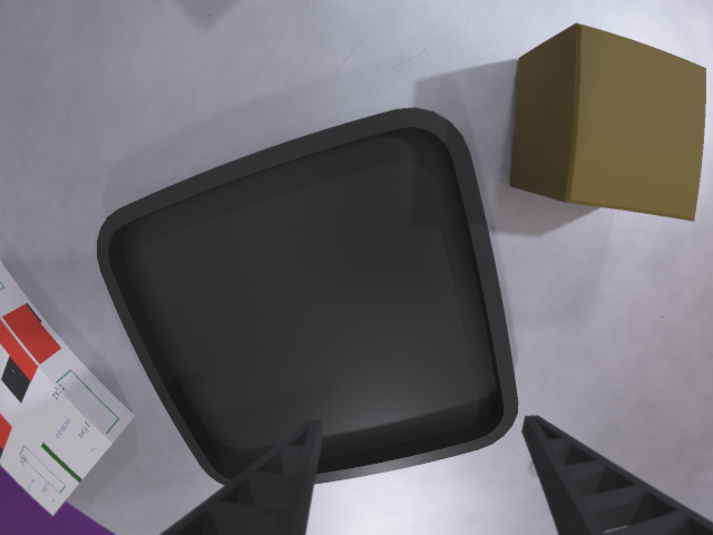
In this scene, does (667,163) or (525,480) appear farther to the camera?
(525,480)

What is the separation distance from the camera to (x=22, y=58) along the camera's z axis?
140 mm

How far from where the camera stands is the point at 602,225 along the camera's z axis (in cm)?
15.2

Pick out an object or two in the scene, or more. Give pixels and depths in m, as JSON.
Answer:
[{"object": "tray", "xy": [321, 300], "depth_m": 0.164}, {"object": "book", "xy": [0, 352], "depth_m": 0.160}, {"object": "cube", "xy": [609, 124], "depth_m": 0.092}]

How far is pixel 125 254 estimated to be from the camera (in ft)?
0.53

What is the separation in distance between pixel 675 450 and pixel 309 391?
0.24 meters

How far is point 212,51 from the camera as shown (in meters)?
0.14

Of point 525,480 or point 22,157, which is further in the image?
point 525,480

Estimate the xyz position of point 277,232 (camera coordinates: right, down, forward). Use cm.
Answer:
(-3.1, -1.4, 15.7)

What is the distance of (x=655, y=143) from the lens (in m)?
0.09

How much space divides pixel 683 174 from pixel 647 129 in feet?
0.07

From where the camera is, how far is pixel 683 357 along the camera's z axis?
0.17 meters

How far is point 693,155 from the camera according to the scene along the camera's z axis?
92mm

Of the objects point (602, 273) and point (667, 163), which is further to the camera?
point (602, 273)

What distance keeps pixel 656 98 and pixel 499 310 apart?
0.10 meters

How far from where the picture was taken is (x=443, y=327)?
6.48 inches

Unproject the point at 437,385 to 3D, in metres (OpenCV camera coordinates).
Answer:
(0.036, 0.053, 0.173)

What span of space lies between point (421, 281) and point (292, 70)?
0.10 meters
